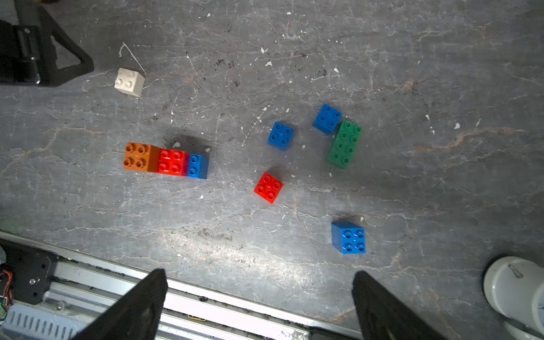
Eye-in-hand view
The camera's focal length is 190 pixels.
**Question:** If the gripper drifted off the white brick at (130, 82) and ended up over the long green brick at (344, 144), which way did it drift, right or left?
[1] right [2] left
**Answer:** [1] right

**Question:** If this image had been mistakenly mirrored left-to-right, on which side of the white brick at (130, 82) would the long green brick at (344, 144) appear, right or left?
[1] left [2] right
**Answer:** [1] left

